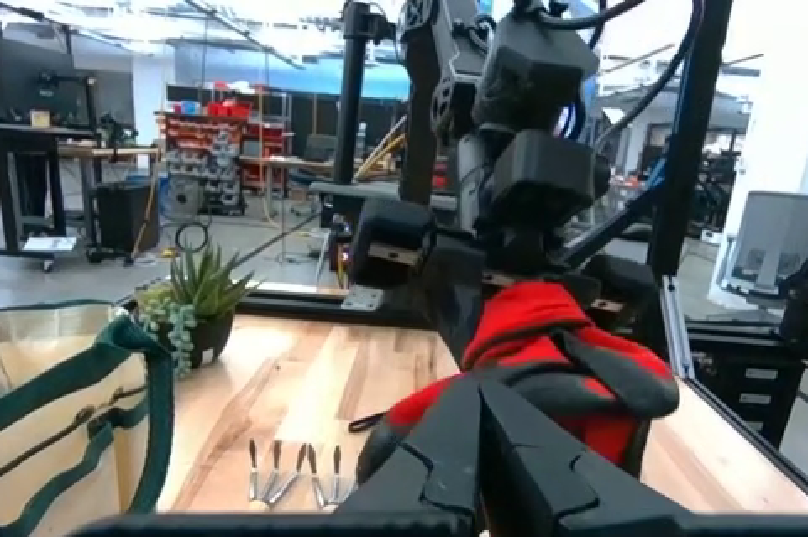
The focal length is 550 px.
1. How far does the hand have to reach forward to get level with the bag at pixel (29,410) in metres? Just the number.
0.086
2. Gripper-to-bag at pixel (29,410) alignment offset, please. Use metres.
left: 0.166, down: 0.054
